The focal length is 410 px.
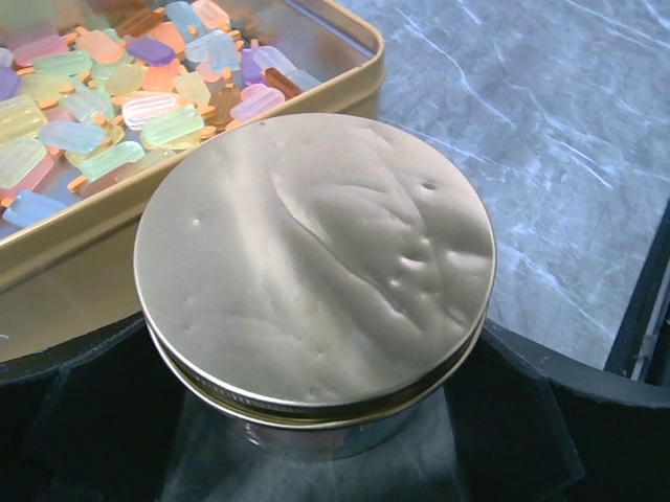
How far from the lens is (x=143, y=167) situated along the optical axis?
0.18 m

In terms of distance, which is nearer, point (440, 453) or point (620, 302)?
point (440, 453)

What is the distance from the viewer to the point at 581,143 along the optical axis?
0.21 m

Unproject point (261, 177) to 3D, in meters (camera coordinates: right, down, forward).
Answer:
(-0.017, -0.018, 0.099)

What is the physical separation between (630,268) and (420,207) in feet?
0.41

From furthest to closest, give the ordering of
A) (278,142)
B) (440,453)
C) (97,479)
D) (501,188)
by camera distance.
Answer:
(501,188) > (440,453) > (278,142) > (97,479)

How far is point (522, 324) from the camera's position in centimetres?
15.2

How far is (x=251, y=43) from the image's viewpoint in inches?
9.21

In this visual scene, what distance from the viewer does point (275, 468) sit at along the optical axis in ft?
0.41

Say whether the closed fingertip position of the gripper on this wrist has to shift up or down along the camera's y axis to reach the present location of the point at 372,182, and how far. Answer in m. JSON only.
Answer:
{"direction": "up", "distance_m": 0.035}

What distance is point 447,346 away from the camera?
3.07 inches

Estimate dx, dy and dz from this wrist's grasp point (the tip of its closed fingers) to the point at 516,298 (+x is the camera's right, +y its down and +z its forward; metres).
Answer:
(0.077, 0.000, 0.009)

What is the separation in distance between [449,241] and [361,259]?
20mm

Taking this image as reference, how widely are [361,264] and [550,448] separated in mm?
47

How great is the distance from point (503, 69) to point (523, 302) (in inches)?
6.18

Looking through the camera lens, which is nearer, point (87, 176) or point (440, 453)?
point (440, 453)

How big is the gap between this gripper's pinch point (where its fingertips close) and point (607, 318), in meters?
0.11

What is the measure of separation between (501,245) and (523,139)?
71 mm

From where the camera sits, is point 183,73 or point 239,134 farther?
point 183,73

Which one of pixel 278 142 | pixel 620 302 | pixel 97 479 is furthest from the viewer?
pixel 620 302

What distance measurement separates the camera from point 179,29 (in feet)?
0.79

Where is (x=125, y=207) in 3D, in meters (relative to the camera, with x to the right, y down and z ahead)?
(-0.059, -0.013, 0.115)

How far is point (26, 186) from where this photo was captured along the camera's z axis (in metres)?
0.17

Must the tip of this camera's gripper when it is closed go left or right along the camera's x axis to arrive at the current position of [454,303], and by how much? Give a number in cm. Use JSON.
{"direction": "right", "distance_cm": 3.0}

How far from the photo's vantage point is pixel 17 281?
109mm

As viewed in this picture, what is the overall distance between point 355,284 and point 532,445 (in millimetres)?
44

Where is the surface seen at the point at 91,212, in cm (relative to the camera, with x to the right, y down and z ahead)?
(-6.5, -1.1, 11.0)
